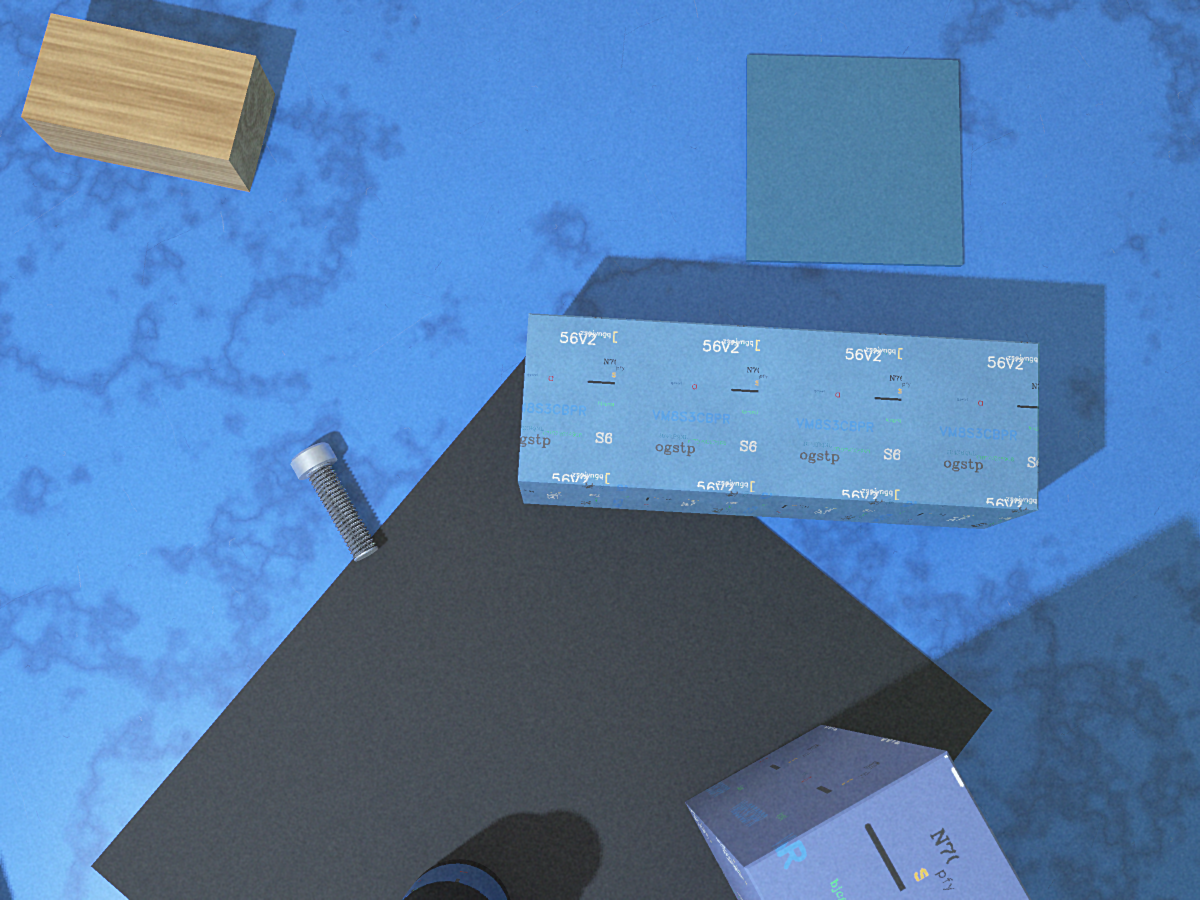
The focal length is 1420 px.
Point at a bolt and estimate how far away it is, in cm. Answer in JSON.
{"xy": [334, 497], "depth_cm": 60.8}
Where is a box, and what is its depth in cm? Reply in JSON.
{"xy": [779, 422], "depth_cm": 55.6}
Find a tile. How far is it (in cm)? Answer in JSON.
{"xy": [853, 161], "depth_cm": 65.1}
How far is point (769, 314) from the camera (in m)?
0.64
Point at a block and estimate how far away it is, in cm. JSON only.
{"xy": [149, 102], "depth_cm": 60.8}
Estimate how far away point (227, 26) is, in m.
0.66
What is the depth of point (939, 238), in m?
0.65
